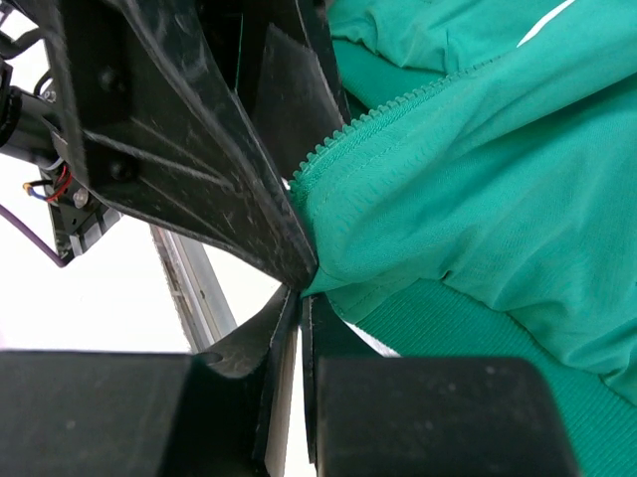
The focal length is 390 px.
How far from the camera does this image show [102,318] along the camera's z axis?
33.6cm

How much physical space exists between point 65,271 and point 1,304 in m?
0.117

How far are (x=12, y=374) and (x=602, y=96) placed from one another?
208mm

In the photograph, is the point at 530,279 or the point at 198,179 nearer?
the point at 198,179

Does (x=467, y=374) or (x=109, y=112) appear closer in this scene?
(x=467, y=374)

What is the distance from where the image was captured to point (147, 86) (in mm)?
111

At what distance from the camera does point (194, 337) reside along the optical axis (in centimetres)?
28.3

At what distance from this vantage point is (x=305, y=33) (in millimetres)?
129

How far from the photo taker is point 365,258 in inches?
5.09

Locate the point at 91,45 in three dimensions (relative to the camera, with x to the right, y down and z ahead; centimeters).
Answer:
(-6.0, -5.2, 10.1)

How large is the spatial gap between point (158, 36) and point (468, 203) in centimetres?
11.7

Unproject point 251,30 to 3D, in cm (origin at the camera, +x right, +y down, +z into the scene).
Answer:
(-2.4, -7.6, 13.7)

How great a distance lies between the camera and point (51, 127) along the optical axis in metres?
0.354

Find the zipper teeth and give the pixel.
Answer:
(398, 104)

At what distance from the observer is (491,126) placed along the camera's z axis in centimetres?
13.7

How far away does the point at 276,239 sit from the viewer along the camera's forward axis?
0.118 m

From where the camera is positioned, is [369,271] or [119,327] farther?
[119,327]

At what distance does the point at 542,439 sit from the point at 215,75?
102 mm
